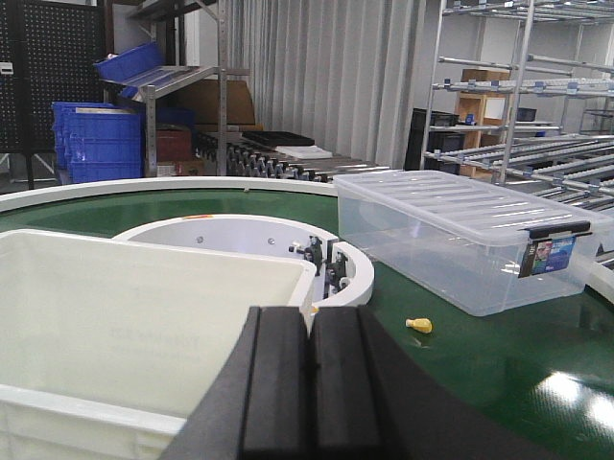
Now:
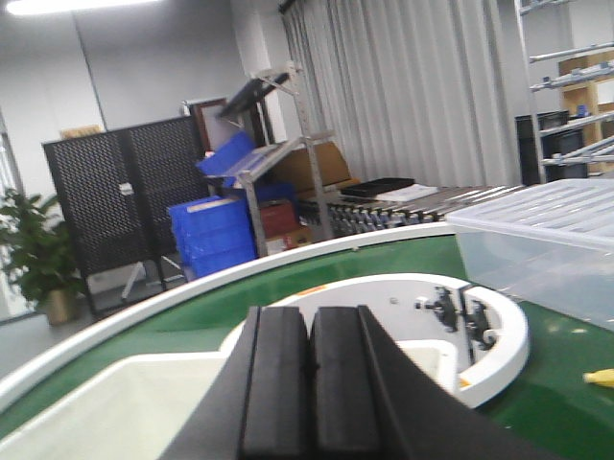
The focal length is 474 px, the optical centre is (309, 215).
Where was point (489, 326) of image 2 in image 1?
[345, 274]
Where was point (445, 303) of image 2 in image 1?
[315, 250]
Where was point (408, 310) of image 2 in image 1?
[282, 252]
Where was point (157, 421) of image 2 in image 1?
[38, 290]
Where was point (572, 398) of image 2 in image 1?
[391, 335]
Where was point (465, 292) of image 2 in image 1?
[333, 244]
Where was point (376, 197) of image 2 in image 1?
[275, 148]
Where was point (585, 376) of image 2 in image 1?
[407, 321]
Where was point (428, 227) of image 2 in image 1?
[316, 185]
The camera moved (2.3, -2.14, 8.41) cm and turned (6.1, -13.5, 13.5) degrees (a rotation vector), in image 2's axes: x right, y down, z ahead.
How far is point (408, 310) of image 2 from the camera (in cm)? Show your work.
Match in image 1: (282, 252)
Lens distortion: small
Corrected for the turn = (282, 252) rotated by (-6.1, 13.5, -13.5) degrees = (410, 296)
Parallax in y = 296 - 310 = -14 px
Pixels from centre = 296 - 215 = 81 px
Depth = (focal length · move down - pixels from centre · move ahead) / parallax = (474 · (-2.14) - 81 · 8.41) / (-14) = (-1014.36 - 681.21) / (-14) = -1695.57 / (-14) = 121.1 cm
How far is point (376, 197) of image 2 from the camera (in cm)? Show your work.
Match in image 1: (275, 148)
Lens distortion: small
Corrected for the turn = (275, 148) rotated by (-6.1, 13.5, -13.5) degrees = (377, 195)
Parallax in y = 195 - 197 = -2 px, too small to triangulate
Depth ≈ 300.4 cm
